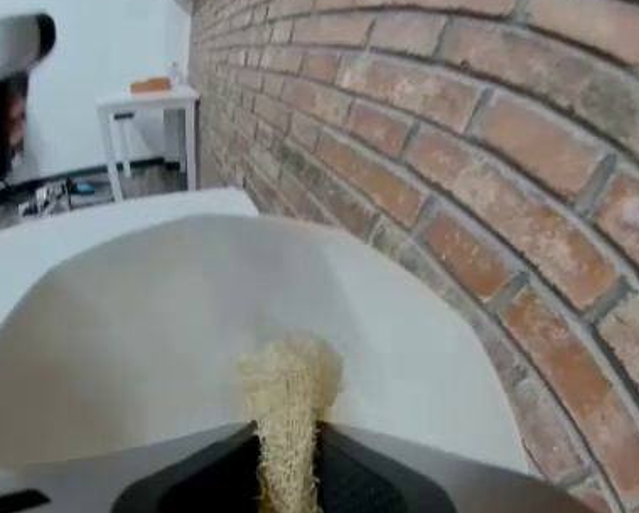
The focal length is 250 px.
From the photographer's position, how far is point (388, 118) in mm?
313

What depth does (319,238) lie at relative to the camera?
0.221 m

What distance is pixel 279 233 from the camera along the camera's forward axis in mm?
214

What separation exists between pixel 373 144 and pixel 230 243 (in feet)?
0.810

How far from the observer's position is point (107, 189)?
160.3cm

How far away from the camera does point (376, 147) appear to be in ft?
1.103

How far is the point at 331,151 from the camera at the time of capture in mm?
419

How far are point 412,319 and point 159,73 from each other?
2601 millimetres

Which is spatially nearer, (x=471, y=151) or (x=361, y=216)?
(x=471, y=151)

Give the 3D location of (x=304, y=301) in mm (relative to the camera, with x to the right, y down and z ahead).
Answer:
(-13, 39, 221)

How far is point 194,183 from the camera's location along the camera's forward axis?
1611 millimetres

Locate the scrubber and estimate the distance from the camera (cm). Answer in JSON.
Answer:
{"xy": [287, 432], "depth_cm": 8.7}

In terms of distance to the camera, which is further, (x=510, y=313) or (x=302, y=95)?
(x=302, y=95)

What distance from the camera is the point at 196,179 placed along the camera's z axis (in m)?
1.597

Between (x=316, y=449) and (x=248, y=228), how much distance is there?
168 mm

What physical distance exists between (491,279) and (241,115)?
83.2 cm

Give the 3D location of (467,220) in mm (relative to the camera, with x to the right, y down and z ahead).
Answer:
(149, -39, 246)

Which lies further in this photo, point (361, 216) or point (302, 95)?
point (302, 95)
